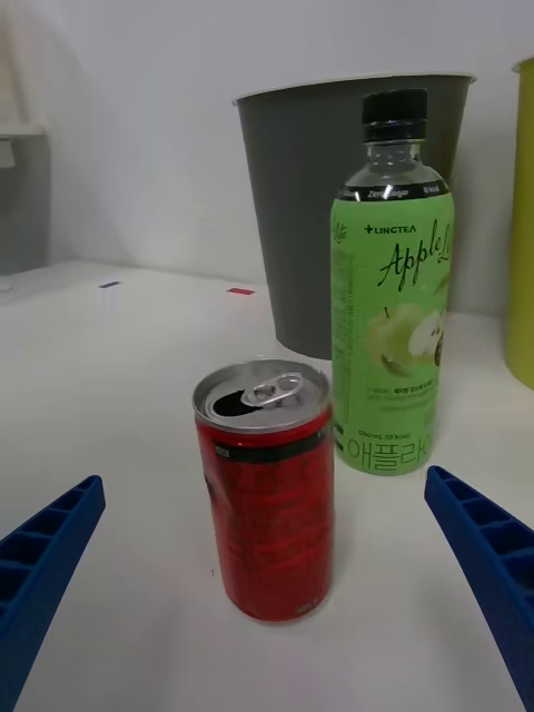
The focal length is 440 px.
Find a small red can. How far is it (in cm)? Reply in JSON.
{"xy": [267, 496], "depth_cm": 15.4}
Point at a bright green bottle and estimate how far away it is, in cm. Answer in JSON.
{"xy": [391, 300], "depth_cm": 21.7}
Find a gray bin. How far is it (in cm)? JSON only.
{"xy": [323, 201], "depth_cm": 34.4}
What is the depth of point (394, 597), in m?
0.197
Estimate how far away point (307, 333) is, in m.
0.414
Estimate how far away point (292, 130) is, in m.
0.327
